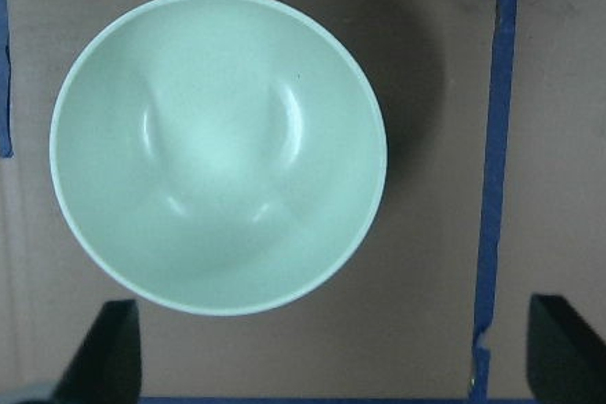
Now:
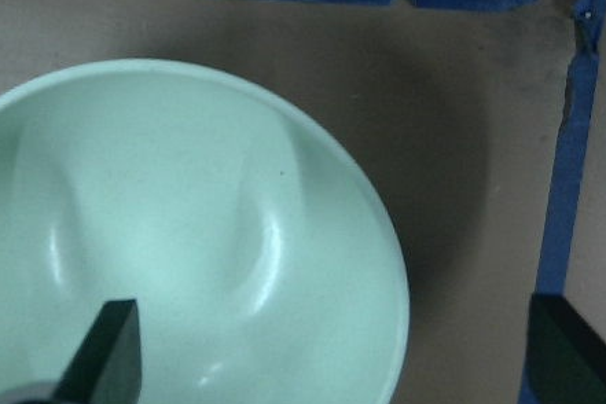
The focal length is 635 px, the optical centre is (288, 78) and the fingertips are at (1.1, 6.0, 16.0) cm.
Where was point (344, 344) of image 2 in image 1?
[346, 186]
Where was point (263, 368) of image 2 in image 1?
[292, 213]
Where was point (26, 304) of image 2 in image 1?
[129, 176]
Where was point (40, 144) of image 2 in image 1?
[133, 62]
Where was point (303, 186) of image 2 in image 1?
[313, 83]
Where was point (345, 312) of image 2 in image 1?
[346, 165]
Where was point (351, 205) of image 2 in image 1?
[347, 92]
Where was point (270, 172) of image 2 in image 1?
[290, 76]
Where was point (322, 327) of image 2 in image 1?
[331, 179]
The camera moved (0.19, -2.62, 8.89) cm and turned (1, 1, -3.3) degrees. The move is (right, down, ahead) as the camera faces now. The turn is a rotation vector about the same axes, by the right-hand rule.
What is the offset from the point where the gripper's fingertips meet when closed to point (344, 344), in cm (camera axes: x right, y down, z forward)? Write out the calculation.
Same point in image 1: (346, 186)
Lens distortion: small
Without the rotation = (346, 186) rotated by (-1, -1, 3.3) degrees = (328, 200)
Shift in y = 200 − 344 = -144 px
Pixels from centre = 200 − 78 = 122 px
Depth = (focal length × move down − pixels from centre × move ahead) ÷ shift = (635 × (-2.62) − 122 × 8.89) ÷ (-144) = (-1663.7 − 1084.58) ÷ (-144) = -2748.28 ÷ (-144) = 19.1 cm
Right of the camera = (x − centre x) × depth ÷ focal length = (344 − 288) × 19.1 ÷ 635 = 1.7 cm
Down from the camera = (y − centre y) × depth ÷ focal length = (344 − 78) × 19.1 ÷ 635 = 8.0 cm
From the fingertips = (right, down, depth) − fingertips = (1.7, 8.0, 19.1) − (1.1, 6.0, 16.0) = (0.6, 2.0, 3.1) cm
Between the fingers? no
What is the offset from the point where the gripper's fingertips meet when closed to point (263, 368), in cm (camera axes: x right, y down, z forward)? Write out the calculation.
Same point in image 1: (292, 213)
Lens distortion: small
Without the rotation = (292, 213) rotated by (-1, -1, 3.3) degrees = (273, 224)
Shift in y = 224 − 368 = -144 px
Pixels from centre = 224 − 78 = 146 px
Depth = (focal length × move down − pixels from centre × move ahead) ÷ shift = (635 × (-2.62) − 146 × 8.89) ÷ (-144) = (-1663.7 − 1297.94) ÷ (-144) = -2961.64 ÷ (-144) = 20.6 cm
Right of the camera = (x − centre x) × depth ÷ focal length = (263 − 288) × 20.6 ÷ 635 = -0.8 cm
Down from the camera = (y − centre y) × depth ÷ focal length = (368 − 78) × 20.6 ÷ 635 = 9.4 cm
From the fingertips = (right, down, depth) − fingertips = (-0.8, 9.4, 20.6) − (1.1, 6.0, 16.0) = (-1.9, 3.4, 4.6) cm
Between the fingers? no
